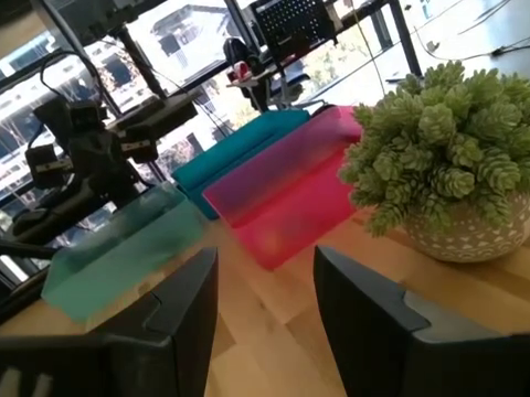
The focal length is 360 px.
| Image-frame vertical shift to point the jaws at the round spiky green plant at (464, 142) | up |
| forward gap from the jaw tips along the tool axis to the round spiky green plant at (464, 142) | 12.4 cm |
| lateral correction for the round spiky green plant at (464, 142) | right |
